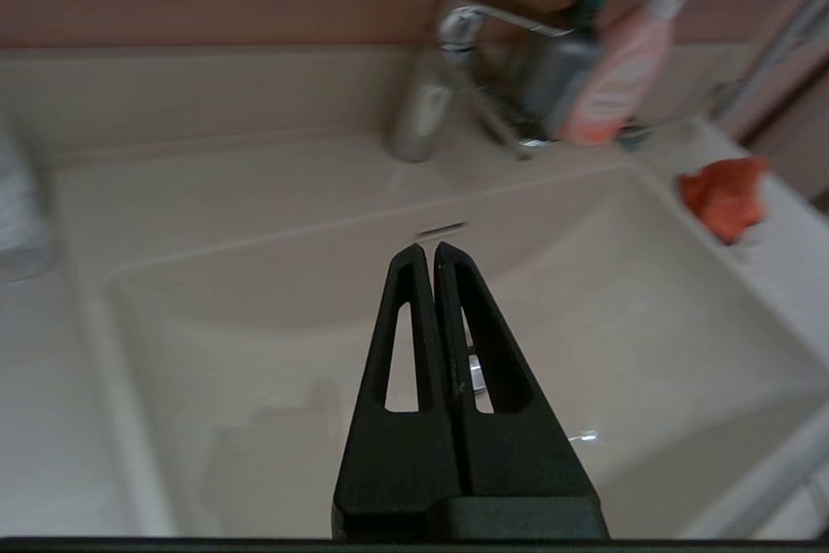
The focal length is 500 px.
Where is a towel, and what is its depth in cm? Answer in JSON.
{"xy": [723, 195], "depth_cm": 61.1}
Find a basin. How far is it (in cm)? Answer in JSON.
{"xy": [262, 345], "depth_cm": 44.3}
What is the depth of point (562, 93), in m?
0.461
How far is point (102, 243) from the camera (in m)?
0.350
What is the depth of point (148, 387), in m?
0.315
